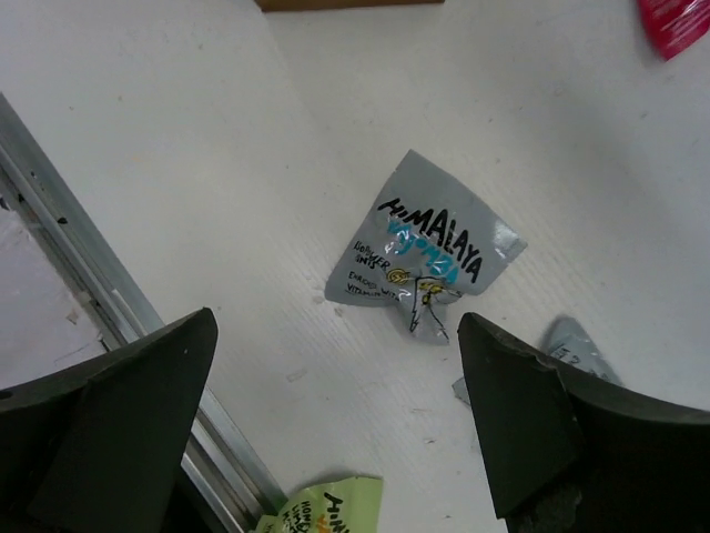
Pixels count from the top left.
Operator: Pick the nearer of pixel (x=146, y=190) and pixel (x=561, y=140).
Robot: pixel (x=561, y=140)
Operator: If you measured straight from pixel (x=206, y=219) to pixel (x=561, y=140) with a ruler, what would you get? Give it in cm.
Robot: 22.2
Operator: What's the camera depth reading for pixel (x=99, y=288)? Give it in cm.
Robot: 30.5
